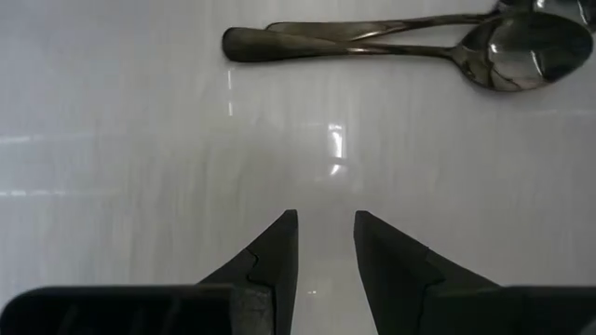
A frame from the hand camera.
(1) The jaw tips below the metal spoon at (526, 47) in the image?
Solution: Yes
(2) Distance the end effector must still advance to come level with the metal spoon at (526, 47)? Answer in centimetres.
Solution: 5.6cm
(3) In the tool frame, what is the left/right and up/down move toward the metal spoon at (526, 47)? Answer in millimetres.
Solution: Right 96mm / up 62mm
